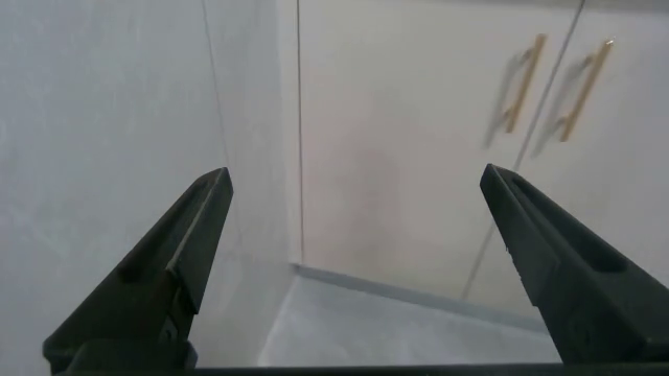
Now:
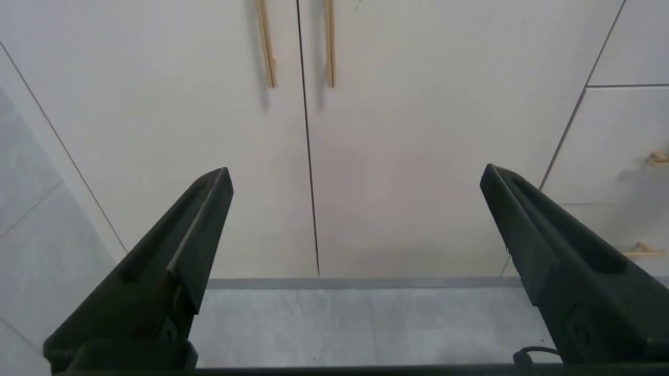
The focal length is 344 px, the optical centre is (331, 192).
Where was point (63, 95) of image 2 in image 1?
[321, 109]
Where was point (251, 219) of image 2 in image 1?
[426, 236]
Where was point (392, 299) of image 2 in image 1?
[521, 336]
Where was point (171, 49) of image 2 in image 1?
[430, 88]
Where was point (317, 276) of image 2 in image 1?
[460, 298]
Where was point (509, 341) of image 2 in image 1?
out of view
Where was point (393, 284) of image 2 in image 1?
[524, 322]
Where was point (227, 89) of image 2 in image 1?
[461, 125]
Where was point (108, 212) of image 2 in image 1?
[305, 206]
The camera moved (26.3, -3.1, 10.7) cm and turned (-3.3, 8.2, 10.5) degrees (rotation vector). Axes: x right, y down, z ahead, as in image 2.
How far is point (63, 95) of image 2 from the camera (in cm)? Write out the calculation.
Match in image 1: (321, 109)
Lens distortion: small
Without the rotation = (321, 109) rotated by (3.3, -8.2, -10.5) degrees = (253, 94)
Shift in x = 253 − 63 = 190 px
Pixels from centre = 253 − 331 = -78 px
Depth = (focal length × move right − pixels from centre × move ahead) / shift = (344 × 26.3 − (-78) × 10.7) / 190 = (9047.2 − (-834.6)) / 190 = 9881.8 / 190 = 52.0 cm
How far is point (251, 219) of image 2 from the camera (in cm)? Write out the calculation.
Match in image 1: (426, 236)
Lens distortion: small
Without the rotation = (426, 236) rotated by (3.3, -8.2, -10.5) degrees = (379, 202)
Shift in x = 379 − 251 = 128 px
Pixels from centre = 379 − 331 = 48 px
Depth = (focal length × move right − pixels from centre × move ahead) / shift = (344 × 26.3 − 48 × 10.7) / 128 = (9047.2 − 513.6) / 128 = 8533.6 / 128 = 66.7 cm
